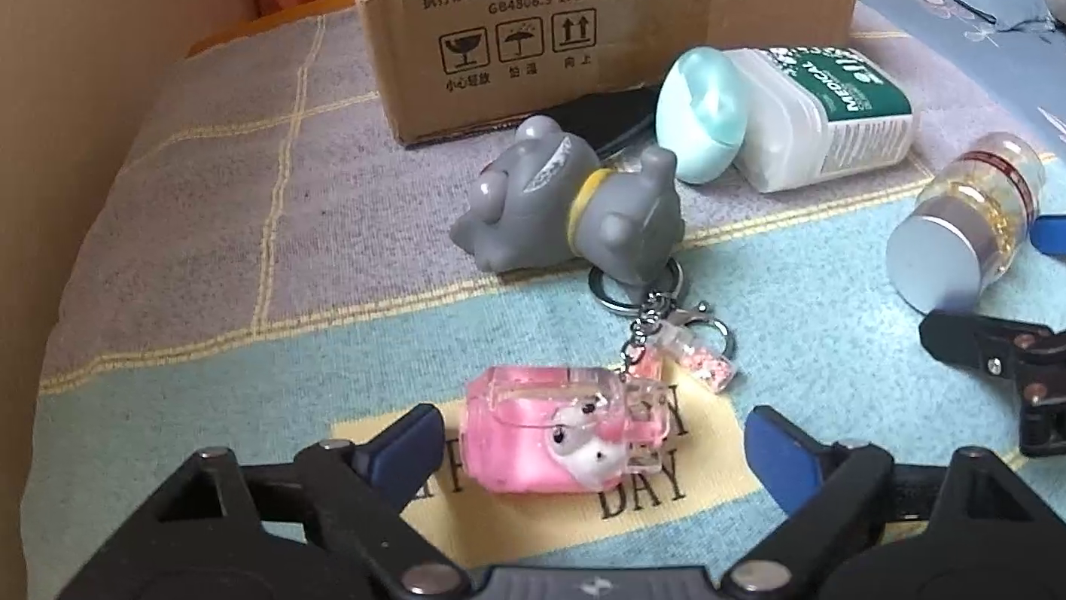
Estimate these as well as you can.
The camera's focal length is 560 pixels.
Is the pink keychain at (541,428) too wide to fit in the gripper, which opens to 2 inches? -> no
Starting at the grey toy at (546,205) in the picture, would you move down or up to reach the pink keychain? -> down
